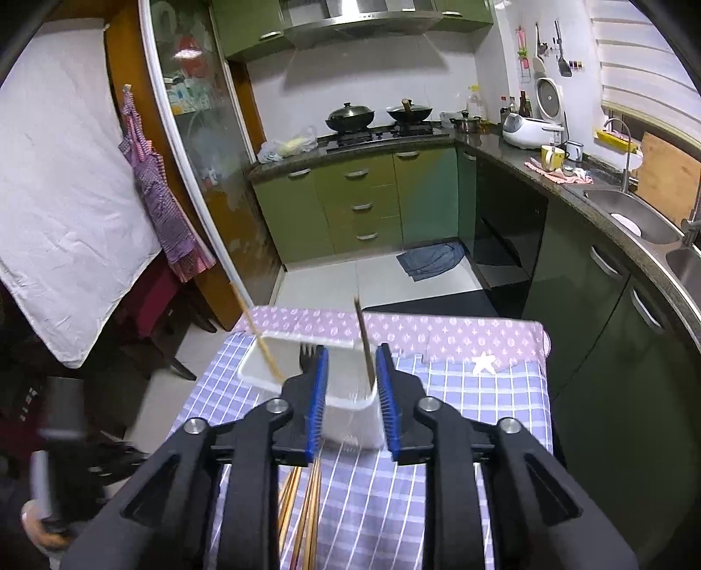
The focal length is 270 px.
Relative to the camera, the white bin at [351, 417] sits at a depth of 0.23 m.
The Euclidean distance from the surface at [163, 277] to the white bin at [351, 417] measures 1.43 m.
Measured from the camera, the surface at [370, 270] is 1.85 m away.
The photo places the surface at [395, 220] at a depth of 1.73 m.
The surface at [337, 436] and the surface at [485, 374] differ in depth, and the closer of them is the surface at [337, 436].
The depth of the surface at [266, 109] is 1.67 m.
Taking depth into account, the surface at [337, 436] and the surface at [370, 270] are 1.59 m apart.
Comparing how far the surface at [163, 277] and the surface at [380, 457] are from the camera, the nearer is the surface at [380, 457].
